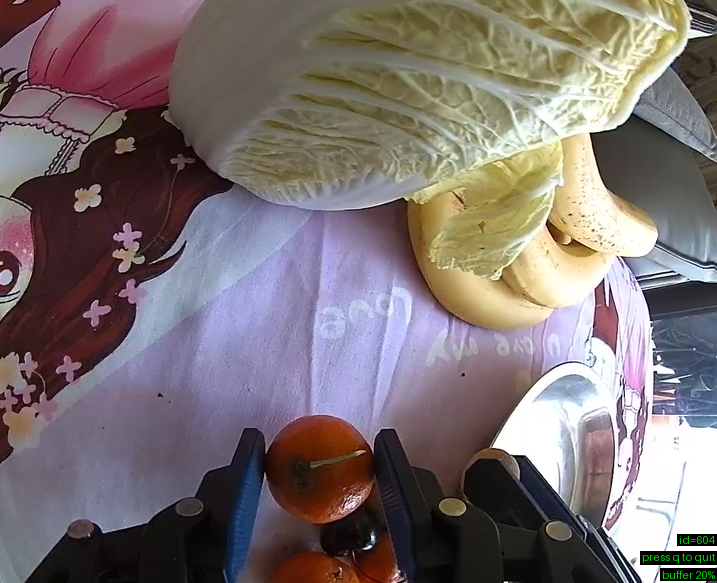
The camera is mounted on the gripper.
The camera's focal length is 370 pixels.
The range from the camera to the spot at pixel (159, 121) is 14.2 cm.
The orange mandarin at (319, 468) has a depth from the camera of 10.0 cm.
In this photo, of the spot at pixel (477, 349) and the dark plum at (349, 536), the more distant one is the spot at pixel (477, 349).
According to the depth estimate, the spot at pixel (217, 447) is 12.7 cm from the camera.
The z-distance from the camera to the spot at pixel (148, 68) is 14.4 cm.
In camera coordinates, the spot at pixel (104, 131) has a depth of 12.5 cm.
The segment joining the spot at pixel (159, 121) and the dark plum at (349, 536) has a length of 21.0 cm.
